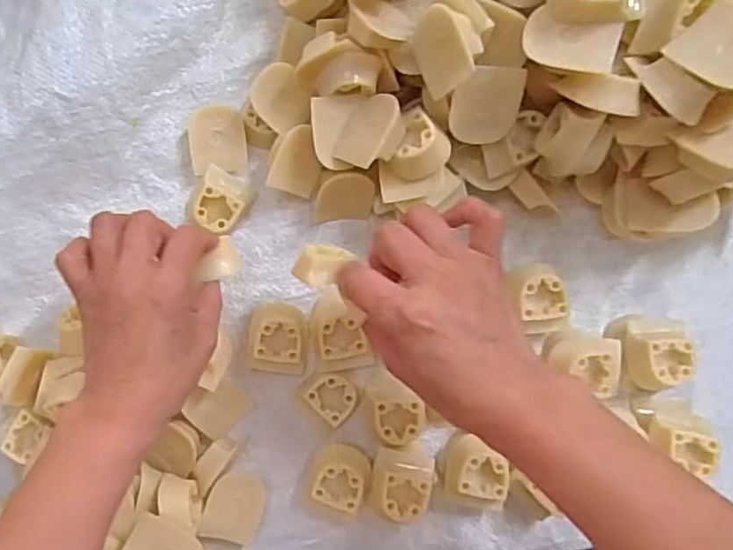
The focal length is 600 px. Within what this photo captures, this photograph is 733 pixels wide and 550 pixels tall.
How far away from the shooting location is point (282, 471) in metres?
0.426

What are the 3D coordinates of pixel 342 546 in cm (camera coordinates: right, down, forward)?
(-2.0, 18.7, 43.2)

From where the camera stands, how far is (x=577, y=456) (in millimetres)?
292

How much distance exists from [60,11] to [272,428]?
328mm

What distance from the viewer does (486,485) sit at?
419 millimetres

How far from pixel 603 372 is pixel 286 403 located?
0.209 metres

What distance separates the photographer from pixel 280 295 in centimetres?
42.2

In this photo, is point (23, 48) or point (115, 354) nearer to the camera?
point (115, 354)

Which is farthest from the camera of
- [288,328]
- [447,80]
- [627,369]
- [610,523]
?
[627,369]

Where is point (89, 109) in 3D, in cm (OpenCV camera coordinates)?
(-19.2, -11.5, 38.5)

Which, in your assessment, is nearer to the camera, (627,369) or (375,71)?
(375,71)

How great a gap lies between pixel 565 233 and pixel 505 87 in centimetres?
13.0

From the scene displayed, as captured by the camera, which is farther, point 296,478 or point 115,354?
point 296,478

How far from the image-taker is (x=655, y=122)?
0.370 metres

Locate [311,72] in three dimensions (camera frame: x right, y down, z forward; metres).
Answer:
(-0.036, -0.130, 0.380)

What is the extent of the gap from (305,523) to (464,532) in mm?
110

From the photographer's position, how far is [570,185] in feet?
1.475

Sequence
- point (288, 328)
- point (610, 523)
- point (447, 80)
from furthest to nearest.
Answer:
point (288, 328)
point (447, 80)
point (610, 523)

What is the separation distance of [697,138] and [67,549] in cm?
38.8

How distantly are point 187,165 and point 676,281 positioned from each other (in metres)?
0.355

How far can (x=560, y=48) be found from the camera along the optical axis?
0.346m

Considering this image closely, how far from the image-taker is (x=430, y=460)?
1.396 ft

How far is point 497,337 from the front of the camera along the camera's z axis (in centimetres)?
31.3
